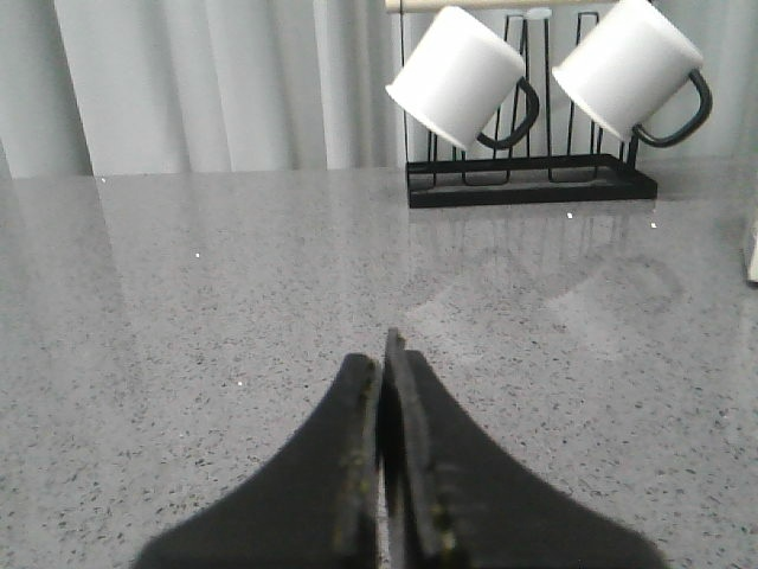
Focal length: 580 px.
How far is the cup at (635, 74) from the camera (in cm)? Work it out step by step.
True size ≈ 11.8 cm
Edges: (591, 31), (693, 131)
Size in the image = sqrt((693 - 591)^2 + (131 - 31)^2) = 143 px
Depth = focal length * true size / size in the image = 580 * 11.8 / 143 = 47.9 cm
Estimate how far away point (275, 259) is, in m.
0.442
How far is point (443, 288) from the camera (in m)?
0.377
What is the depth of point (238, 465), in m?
0.234
